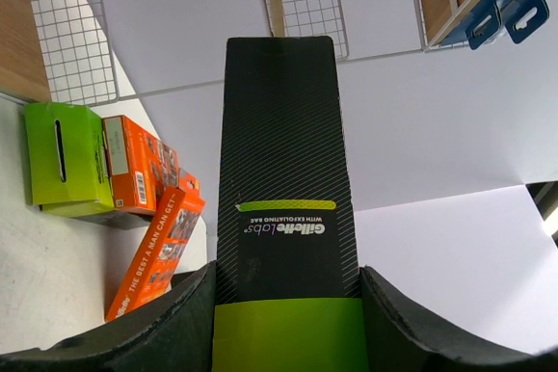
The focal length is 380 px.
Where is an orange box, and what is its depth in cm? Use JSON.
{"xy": [145, 167], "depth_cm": 42.3}
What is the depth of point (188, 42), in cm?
60.4
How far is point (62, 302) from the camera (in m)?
0.362
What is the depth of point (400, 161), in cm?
91.5
